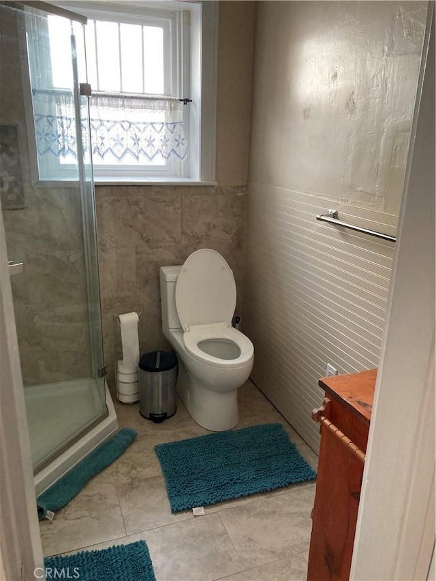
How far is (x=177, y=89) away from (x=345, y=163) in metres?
1.40

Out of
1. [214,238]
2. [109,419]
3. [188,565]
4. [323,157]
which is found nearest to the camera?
[188,565]

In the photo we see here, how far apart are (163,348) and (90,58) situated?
1786 millimetres

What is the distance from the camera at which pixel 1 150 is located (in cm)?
203

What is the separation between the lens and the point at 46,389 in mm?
2344

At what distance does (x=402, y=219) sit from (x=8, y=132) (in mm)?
1903

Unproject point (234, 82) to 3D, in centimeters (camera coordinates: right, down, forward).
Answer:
(9, -122, 265)

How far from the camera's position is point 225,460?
2.24 meters

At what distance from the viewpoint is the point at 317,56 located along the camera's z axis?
2029 millimetres

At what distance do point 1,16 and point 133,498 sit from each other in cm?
210

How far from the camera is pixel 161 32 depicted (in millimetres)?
2715

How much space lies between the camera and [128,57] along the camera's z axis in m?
2.68

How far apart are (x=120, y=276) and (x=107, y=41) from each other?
4.46 ft

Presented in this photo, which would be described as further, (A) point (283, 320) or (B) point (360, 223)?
(A) point (283, 320)

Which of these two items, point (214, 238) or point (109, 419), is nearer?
point (109, 419)

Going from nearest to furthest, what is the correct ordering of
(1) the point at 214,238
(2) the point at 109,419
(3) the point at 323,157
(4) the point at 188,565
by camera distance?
(4) the point at 188,565 < (3) the point at 323,157 < (2) the point at 109,419 < (1) the point at 214,238

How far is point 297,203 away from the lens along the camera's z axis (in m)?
2.28

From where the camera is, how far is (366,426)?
1.07 meters

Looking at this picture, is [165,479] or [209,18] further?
[209,18]

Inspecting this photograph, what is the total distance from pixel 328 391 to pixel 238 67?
214 cm

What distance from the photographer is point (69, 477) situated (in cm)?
205

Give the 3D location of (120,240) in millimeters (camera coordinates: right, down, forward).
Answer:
(-576, -297, 2674)

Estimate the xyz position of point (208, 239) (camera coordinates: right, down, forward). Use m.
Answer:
(-0.06, -0.32, 2.86)
